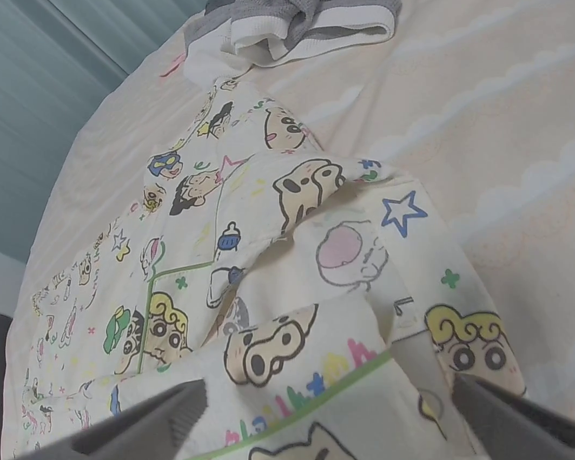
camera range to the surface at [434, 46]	18.6 centimetres
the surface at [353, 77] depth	22.1 centimetres
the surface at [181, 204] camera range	24.5 centimetres
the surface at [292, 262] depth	14.3 centimetres
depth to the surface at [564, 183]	9.7 centimetres
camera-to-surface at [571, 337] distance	7.2 centimetres
